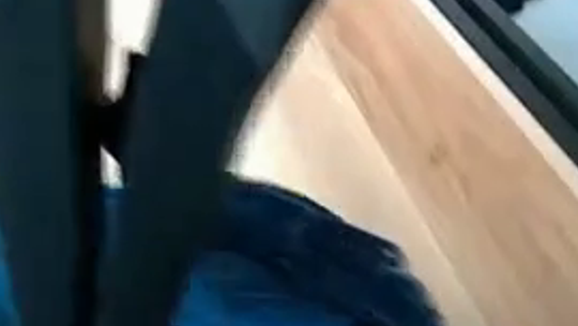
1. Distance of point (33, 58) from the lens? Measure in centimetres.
7.2cm
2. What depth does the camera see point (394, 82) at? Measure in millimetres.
322mm
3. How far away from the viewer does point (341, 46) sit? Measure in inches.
13.9in
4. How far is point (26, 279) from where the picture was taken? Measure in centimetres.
7.1cm
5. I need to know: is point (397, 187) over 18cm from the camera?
yes
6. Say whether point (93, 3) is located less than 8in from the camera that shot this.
yes
